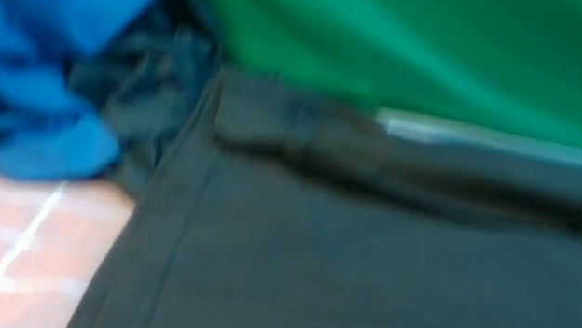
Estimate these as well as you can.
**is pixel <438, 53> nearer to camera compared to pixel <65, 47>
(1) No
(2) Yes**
(1) No

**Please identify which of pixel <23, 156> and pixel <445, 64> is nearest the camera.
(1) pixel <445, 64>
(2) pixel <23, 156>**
(2) pixel <23, 156>

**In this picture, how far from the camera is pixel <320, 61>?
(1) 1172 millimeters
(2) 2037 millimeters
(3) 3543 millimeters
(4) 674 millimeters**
(4) 674 millimeters

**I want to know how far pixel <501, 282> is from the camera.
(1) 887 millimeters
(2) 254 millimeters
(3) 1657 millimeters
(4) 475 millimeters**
(4) 475 millimeters

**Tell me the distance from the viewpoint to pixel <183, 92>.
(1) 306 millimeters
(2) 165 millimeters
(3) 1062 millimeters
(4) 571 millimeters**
(4) 571 millimeters

